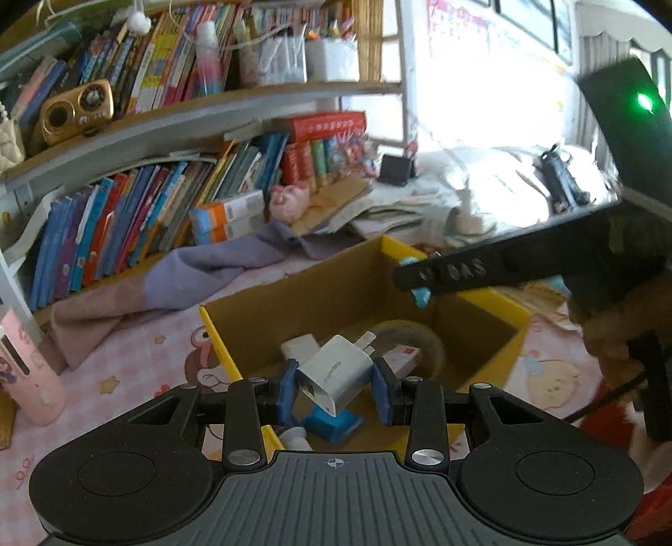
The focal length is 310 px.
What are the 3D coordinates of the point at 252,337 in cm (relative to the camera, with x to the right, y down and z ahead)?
(-9.6, 5.3, 34.5)

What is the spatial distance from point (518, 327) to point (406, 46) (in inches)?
27.18

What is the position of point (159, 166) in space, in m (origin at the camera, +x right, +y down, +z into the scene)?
(-0.348, -0.242, 0.507)

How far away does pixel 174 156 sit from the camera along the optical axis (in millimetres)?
514

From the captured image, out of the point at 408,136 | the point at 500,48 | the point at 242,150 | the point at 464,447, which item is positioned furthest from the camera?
the point at 500,48

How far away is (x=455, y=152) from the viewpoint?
1129mm

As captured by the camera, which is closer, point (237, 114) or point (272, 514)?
point (272, 514)

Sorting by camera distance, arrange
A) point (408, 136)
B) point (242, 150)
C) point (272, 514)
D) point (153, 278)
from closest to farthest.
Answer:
point (272, 514) < point (153, 278) < point (242, 150) < point (408, 136)

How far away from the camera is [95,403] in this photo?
1.044ft

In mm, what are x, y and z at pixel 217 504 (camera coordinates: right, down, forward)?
(-22, 39, 45)

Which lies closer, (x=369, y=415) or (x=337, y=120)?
(x=369, y=415)

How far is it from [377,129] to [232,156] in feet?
1.385

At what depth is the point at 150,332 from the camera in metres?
0.443

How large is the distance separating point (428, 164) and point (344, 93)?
29.1 centimetres

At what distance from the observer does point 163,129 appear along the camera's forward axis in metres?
0.619

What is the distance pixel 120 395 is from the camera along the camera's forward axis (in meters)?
0.335

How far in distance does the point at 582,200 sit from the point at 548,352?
167.7 cm

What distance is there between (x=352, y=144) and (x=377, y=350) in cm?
55.0

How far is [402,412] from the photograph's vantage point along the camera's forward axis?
95mm

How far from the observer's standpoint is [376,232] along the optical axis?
21.51 inches

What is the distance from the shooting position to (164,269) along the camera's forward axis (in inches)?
18.65

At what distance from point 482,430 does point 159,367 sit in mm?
430

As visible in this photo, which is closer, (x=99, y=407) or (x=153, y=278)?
(x=99, y=407)
